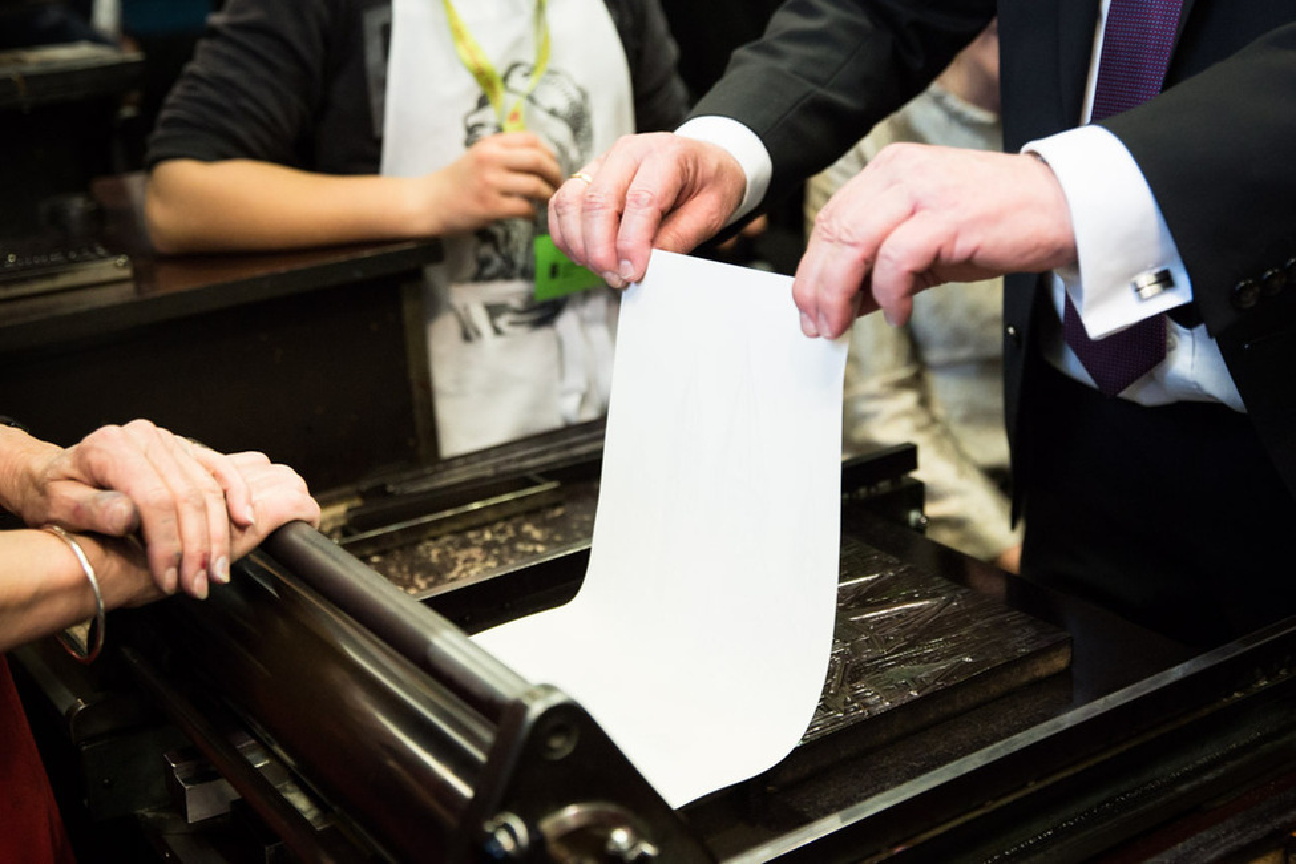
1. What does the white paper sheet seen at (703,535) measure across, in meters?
~0.112 meters
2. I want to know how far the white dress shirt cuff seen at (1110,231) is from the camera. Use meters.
~0.865 meters
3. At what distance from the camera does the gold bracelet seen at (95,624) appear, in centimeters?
~90.7 centimeters
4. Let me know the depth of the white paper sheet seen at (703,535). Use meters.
~0.950 meters
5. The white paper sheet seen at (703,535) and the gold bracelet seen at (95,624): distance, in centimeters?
~28.1 centimeters
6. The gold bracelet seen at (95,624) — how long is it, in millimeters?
~61 millimeters
